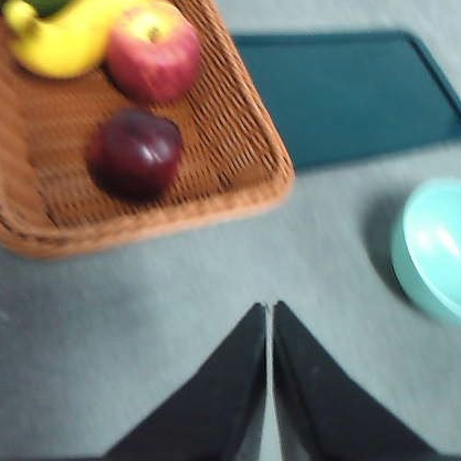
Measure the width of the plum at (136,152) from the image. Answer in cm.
around 5.9 centimeters
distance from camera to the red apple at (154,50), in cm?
around 35.7 centimeters
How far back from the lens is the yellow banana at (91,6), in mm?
around 383 millimeters
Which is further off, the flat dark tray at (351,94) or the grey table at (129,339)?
the flat dark tray
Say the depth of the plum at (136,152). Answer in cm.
around 32.1 centimeters
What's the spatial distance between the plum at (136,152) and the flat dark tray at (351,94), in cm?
around 26.6 centimeters
